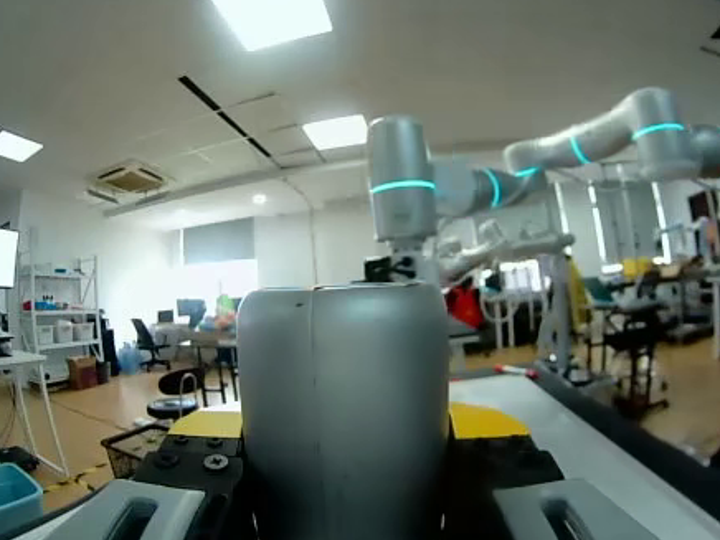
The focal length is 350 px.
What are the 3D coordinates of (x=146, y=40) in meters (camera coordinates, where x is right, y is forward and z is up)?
(-1.364, 1.557, 1.448)

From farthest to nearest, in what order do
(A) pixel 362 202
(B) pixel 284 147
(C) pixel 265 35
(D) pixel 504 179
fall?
1. (A) pixel 362 202
2. (B) pixel 284 147
3. (C) pixel 265 35
4. (D) pixel 504 179

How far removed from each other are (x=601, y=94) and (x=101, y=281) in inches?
265.84

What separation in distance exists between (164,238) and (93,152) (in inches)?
114.38

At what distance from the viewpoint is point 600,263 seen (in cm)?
426.7

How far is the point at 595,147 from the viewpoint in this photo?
597 mm

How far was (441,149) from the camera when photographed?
3.95 meters

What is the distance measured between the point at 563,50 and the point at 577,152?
2277 millimetres

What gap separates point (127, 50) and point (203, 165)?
2.20 meters

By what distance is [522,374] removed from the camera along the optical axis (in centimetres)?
71.6

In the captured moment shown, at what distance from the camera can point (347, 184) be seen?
15.854 ft

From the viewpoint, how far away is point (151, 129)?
265.1 cm

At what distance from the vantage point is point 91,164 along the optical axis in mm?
2944

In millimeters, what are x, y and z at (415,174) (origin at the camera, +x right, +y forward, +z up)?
(80, 490, 138)

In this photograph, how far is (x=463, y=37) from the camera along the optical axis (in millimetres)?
1989

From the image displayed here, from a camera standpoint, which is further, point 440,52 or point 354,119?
point 354,119

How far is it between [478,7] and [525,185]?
5.728 feet

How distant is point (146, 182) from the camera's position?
148.36 inches

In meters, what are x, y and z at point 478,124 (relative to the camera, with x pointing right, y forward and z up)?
(1.273, 3.371, 1.545)

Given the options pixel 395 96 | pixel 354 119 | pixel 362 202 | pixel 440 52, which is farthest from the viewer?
pixel 362 202

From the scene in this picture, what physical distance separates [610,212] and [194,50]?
199.52 inches
